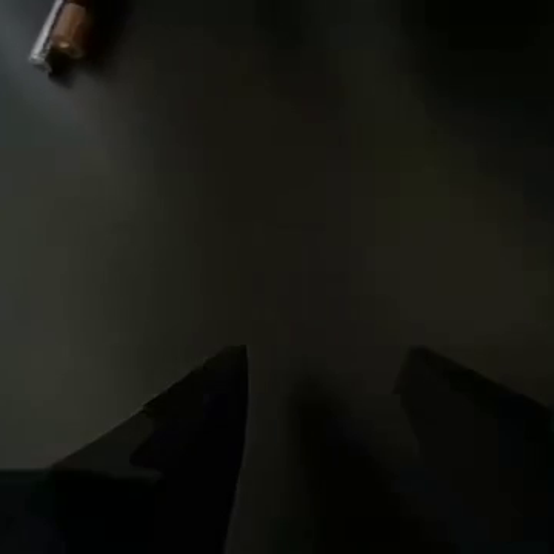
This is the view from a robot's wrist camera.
end-effector offset to the copper battery at column 70, row 28 (centimeters) = left 9.6, up 8.4, forward 12.7
